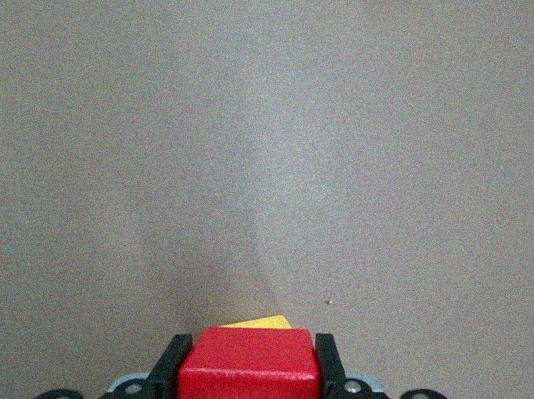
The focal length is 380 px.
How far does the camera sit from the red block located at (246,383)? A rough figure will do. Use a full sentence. The distance from the camera to the red block located at (246,383) is 0.12 meters.
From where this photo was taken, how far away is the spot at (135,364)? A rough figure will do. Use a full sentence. The spot at (135,364) appears at a camera distance of 0.22 meters.
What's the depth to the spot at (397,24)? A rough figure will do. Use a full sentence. Seen from the camera, the spot at (397,24) lies at a depth of 0.26 meters.
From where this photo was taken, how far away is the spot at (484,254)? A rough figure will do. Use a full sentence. The camera sees the spot at (484,254) at a depth of 0.25 meters.
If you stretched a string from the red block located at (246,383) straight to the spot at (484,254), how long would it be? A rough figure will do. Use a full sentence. Taking depth into account, the red block located at (246,383) and the spot at (484,254) are 0.20 meters apart.
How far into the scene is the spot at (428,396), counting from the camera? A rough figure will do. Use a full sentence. Measured from the camera, the spot at (428,396) is 0.10 meters away.
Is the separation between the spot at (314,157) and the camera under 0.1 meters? no
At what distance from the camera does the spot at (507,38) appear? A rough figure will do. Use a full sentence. The z-distance from the camera to the spot at (507,38) is 0.26 meters.
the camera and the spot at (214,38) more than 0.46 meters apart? no
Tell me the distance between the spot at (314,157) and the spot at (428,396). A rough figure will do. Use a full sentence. The segment joining the spot at (314,157) and the spot at (428,396) has a length of 0.16 meters.
